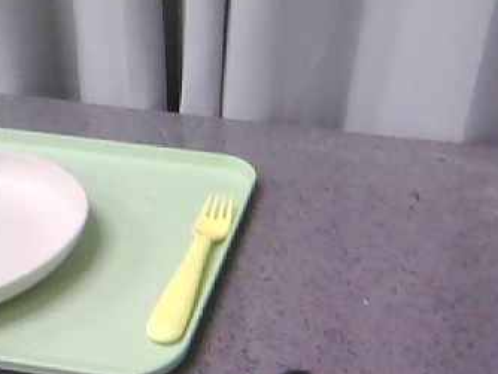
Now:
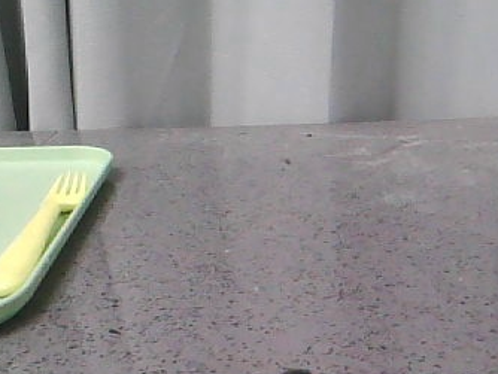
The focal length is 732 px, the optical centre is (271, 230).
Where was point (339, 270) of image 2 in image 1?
[453, 360]
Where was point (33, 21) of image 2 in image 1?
[195, 14]
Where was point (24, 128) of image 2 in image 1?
[174, 109]
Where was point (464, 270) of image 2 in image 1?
out of view
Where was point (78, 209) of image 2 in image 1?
[226, 242]
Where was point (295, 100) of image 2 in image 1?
[433, 116]
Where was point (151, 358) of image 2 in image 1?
out of view
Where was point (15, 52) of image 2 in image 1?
[174, 36]
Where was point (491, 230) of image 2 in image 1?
out of view
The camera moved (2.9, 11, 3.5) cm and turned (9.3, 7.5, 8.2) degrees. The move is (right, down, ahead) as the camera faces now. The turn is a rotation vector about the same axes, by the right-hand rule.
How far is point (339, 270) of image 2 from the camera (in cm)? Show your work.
Match in image 1: (453, 360)
Lens distortion: small
Without the rotation = (453, 360) rotated by (-9.3, -7.5, -8.2) degrees = (385, 461)
Disparity in y = 461 - 270 = 191 px
Pixels from centre = 461 - 230 = 231 px
Depth = (focal length × move down - pixels from centre × move ahead) / disparity = (732 × 11 - 231 × 3.5) / 191 = (8052 - 808.5) / 191 = 7243.5 / 191 = 37.9 cm
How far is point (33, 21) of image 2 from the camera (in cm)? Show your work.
Match in image 1: (195, 14)
Lens distortion: small
Without the rotation = (195, 14) rotated by (-9.3, -7.5, -8.2) degrees = (79, 154)
Disparity in y = 154 - 21 = 133 px
Pixels from centre = 154 - 230 = -76 px
Depth = (focal length × move down - pixels from centre × move ahead) / disparity = (732 × 11 - (-76) × 3.5) / 133 = (8052 - (-266)) / 133 = 8318 / 133 = 62.5 cm
